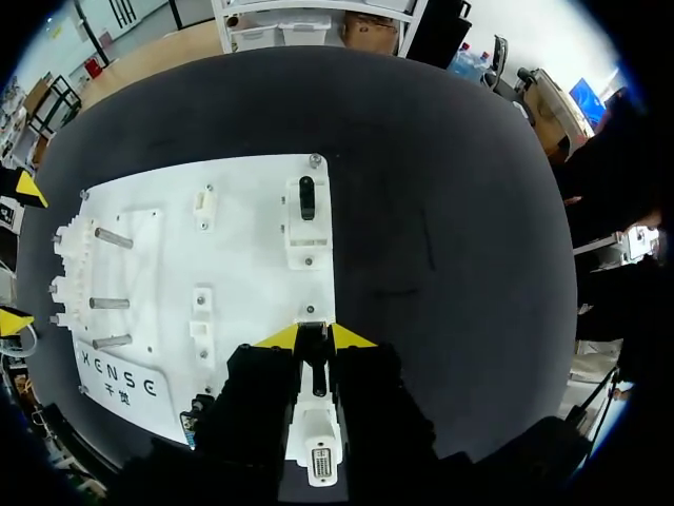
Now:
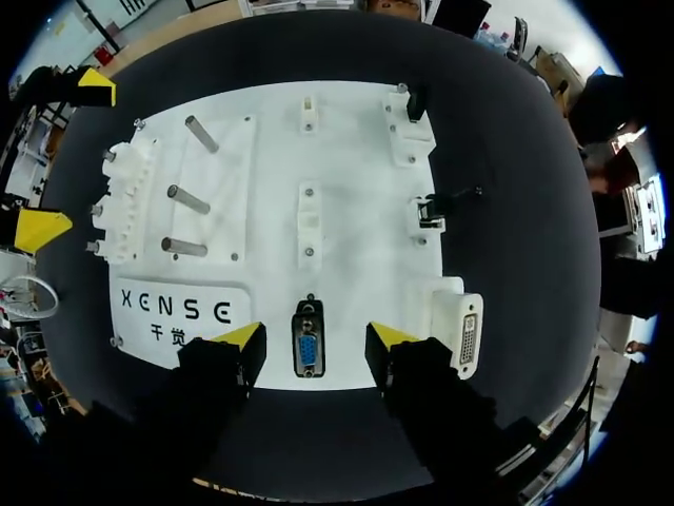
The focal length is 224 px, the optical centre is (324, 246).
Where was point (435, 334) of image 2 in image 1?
[303, 445]
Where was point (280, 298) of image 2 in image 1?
[188, 385]
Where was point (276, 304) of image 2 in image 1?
[186, 389]
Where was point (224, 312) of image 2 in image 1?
[151, 388]
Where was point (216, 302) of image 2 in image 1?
[144, 378]
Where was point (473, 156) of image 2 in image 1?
[398, 238]
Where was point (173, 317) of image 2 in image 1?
[118, 382]
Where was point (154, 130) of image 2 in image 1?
[94, 205]
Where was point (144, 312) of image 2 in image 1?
[99, 373]
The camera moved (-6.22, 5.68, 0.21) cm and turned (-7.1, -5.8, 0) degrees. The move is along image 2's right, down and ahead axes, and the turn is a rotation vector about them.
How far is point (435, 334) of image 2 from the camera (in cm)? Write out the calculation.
In image 1: (303, 445)
Lens distortion: too large to triangulate
Depth by eye ≈ 10.3 cm
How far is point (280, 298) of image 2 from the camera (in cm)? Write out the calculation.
In image 1: (188, 385)
Lens distortion: too large to triangulate
Depth by eye ≈ 14.2 cm
